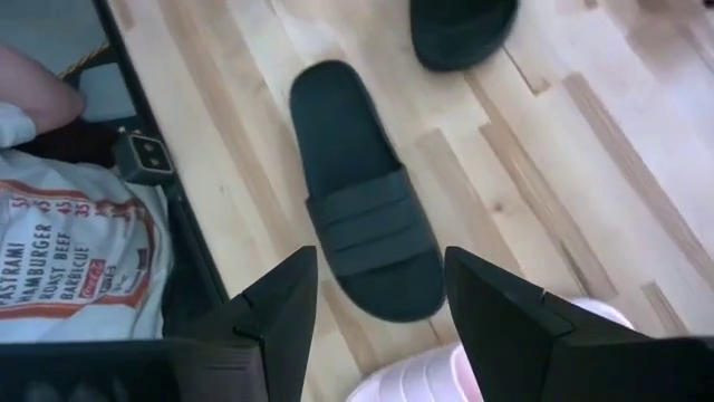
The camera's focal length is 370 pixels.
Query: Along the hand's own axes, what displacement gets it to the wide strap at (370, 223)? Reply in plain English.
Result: In the end effector's frame, the offset from the fingertips to the wide strap at (370, 223) is 2 mm right, 68 mm down and 178 mm forward.
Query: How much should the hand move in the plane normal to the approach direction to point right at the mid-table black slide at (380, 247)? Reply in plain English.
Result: To center the mid-table black slide at (380, 247) on the tool axis, the gripper moves 11 mm right and 87 mm down.
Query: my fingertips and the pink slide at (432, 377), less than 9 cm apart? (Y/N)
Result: N
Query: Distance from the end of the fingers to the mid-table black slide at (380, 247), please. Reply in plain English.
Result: Right now, the mid-table black slide at (380, 247) is 194 mm from the gripper tips.
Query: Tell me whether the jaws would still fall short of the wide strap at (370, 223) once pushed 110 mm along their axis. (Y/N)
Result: Y
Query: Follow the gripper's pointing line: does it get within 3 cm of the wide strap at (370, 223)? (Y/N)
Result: N
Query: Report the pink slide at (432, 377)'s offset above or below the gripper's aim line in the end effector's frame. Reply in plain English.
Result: The up/down move of the end effector in its own frame that lines it up with the pink slide at (432, 377) is 172 mm down.
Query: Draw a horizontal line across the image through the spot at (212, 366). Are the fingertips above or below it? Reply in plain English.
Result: The fingertips appear above the spot at (212, 366) in the image.
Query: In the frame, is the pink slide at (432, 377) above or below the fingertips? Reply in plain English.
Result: In the frame, the pink slide at (432, 377) is below the fingertips.
